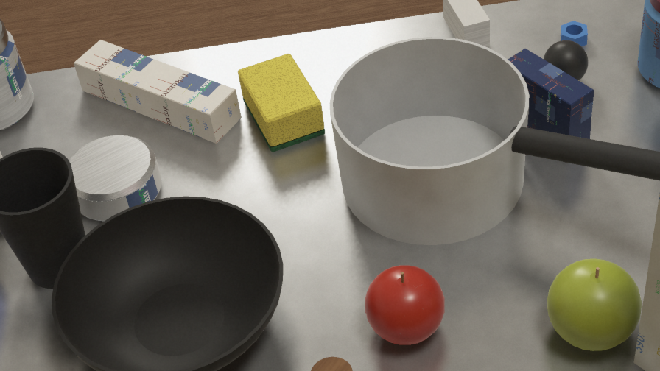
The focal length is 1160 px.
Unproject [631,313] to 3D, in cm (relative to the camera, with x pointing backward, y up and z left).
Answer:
(-86.9, -9.6, -22.6)

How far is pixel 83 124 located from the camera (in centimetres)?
115.5

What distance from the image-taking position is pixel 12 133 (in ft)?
3.789

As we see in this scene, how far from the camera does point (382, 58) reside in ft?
3.443

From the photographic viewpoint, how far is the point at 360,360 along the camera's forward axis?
921 mm

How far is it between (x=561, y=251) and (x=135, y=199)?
379 mm

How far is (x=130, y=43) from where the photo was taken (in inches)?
103.34

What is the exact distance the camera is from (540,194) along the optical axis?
1028mm

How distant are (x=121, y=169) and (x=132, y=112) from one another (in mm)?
123

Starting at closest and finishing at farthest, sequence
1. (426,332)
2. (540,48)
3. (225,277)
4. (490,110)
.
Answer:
1. (426,332)
2. (225,277)
3. (490,110)
4. (540,48)

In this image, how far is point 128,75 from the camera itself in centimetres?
114.0

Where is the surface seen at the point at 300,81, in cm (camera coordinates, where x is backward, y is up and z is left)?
(-110.5, 10.0, 2.8)

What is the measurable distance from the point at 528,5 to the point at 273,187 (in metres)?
0.358

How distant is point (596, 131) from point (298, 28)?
1588 mm

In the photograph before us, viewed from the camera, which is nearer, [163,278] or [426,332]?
[426,332]

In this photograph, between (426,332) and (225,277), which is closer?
(426,332)

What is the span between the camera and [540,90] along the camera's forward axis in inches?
40.34

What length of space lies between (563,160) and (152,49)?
1.793 m

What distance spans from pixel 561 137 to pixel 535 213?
0.104 m

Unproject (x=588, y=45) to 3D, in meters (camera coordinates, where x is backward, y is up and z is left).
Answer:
(-1.164, 0.141, -0.260)

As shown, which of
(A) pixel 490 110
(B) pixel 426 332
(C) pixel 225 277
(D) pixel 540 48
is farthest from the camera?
(D) pixel 540 48

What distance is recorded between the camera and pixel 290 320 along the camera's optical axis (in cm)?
95.6
